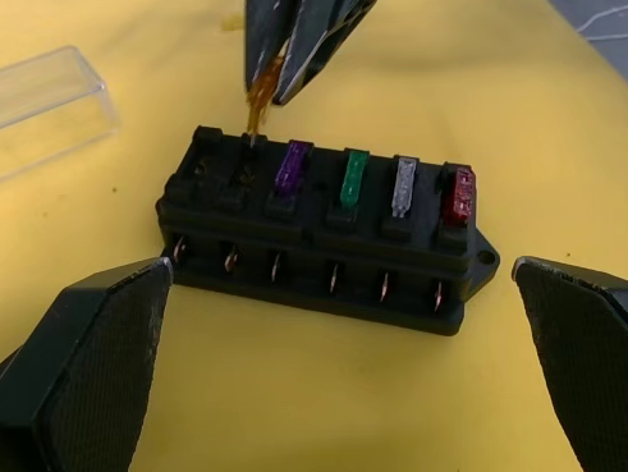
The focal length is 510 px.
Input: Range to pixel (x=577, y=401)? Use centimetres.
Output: 8.2 cm
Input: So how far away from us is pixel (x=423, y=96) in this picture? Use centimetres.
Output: 22.9 cm
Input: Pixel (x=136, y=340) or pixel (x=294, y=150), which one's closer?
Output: pixel (x=136, y=340)
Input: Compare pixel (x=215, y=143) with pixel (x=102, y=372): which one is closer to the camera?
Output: pixel (x=102, y=372)
